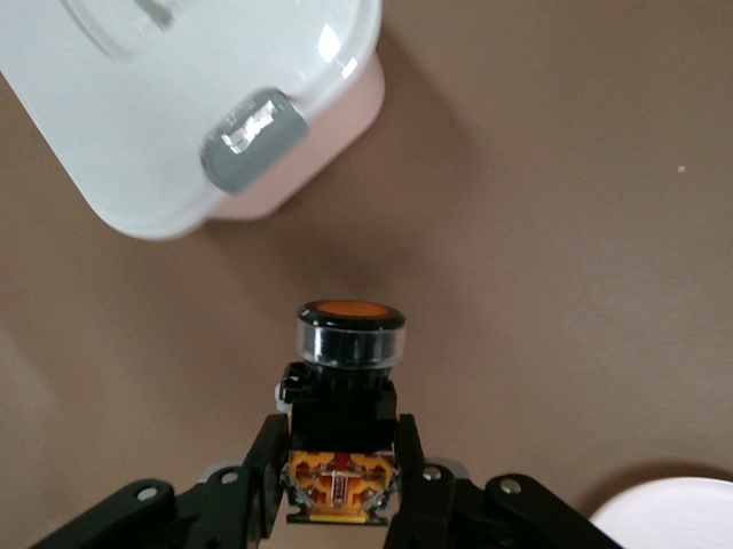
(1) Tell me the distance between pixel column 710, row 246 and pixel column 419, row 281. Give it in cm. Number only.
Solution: 22.4
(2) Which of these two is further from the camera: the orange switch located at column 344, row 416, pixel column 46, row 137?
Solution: pixel column 46, row 137
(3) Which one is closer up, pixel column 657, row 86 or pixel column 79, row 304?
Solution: pixel column 657, row 86
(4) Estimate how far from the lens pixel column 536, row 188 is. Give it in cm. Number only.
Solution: 36.4
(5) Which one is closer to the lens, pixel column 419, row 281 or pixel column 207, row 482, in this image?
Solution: pixel column 207, row 482
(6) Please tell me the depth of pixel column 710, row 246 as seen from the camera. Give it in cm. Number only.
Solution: 33.2
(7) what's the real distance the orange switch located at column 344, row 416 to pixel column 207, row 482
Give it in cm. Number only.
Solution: 4.0
